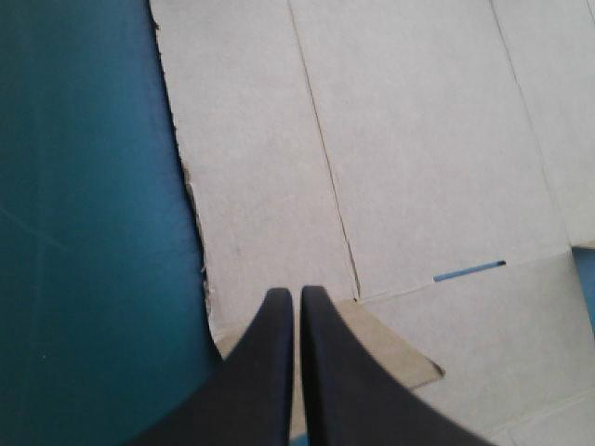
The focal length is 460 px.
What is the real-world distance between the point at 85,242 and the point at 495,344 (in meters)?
0.281

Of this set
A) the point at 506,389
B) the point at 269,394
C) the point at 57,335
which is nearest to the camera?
the point at 269,394

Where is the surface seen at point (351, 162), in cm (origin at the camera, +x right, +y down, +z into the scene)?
(4.1, -2.7, 32.9)

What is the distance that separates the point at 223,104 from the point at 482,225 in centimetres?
20.8

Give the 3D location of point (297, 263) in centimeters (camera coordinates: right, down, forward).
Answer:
(0.2, 4.2, 30.3)

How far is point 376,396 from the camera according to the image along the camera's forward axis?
0.070 m

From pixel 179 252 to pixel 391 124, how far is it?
0.586 feet

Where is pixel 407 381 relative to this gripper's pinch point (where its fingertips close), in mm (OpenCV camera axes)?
(58, 63, 121)

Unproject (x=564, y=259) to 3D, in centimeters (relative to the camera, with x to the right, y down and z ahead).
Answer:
(20.7, 4.6, 35.5)

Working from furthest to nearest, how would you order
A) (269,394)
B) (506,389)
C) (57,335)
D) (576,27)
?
(576,27) > (506,389) > (57,335) > (269,394)

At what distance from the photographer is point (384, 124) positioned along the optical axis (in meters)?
0.342

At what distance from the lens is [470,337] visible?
323 millimetres

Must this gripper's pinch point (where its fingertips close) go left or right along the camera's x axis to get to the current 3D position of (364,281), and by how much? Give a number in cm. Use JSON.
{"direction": "right", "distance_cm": 4.7}

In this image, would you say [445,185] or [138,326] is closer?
[138,326]

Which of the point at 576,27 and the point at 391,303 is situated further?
the point at 576,27

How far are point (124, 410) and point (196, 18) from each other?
25.5cm

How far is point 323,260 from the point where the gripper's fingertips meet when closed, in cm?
18.9

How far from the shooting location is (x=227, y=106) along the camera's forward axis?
31.4cm

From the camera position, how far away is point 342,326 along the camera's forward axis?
0.095 metres

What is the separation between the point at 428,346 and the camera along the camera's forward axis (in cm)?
31.4

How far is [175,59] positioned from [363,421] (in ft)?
0.959

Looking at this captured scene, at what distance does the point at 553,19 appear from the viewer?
1.321ft

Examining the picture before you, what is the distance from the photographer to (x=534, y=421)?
322 millimetres

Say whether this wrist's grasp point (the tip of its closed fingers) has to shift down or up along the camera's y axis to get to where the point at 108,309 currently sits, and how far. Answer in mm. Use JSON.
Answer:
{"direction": "down", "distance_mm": 33}

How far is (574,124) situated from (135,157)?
0.346 meters

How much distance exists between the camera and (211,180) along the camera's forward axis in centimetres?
30.0
